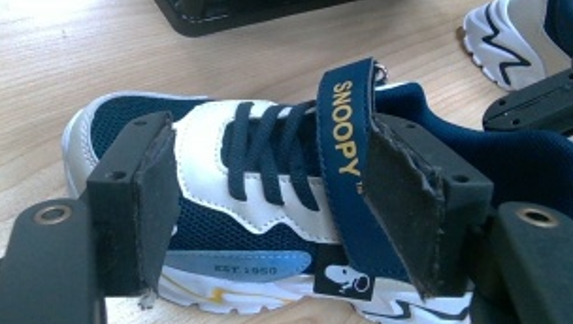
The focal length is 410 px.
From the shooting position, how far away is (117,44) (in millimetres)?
241

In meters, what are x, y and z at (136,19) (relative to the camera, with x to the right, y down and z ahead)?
(-0.098, -0.093, 0.256)

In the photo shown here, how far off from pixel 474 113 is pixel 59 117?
293 mm

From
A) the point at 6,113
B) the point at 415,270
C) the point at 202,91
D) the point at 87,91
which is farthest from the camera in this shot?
the point at 202,91

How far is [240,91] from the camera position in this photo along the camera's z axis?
0.26 m

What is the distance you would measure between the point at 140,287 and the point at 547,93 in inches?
7.16

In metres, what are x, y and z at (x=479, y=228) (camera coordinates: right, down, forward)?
(0.035, 0.012, 0.080)

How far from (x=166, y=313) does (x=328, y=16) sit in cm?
25.6

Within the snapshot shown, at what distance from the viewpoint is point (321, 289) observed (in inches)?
7.15

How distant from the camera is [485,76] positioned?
36.5cm

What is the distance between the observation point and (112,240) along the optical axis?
0.08 m

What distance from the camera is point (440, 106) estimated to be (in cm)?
32.2

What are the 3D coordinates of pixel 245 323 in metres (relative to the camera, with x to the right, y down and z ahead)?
(-0.019, 0.074, 0.188)

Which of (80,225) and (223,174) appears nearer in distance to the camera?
(80,225)

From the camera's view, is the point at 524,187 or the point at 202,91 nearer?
the point at 524,187

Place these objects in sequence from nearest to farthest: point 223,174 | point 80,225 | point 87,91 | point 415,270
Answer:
1. point 80,225
2. point 415,270
3. point 223,174
4. point 87,91

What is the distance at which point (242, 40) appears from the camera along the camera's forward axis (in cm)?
28.1

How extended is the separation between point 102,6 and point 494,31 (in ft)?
1.01

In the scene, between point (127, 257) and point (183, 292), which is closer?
point (127, 257)

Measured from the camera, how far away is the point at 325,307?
0.677 feet

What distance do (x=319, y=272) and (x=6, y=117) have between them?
0.17m

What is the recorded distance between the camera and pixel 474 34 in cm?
36.7
